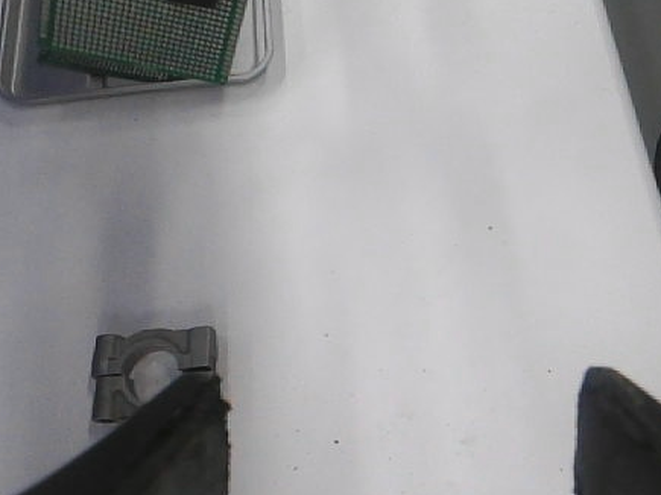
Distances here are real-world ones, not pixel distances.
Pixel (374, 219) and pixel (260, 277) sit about 6.1 cm from each other.
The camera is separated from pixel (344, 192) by 37.0 cm.
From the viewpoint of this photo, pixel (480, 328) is 33.4 cm away.
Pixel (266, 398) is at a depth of 33.3 cm.
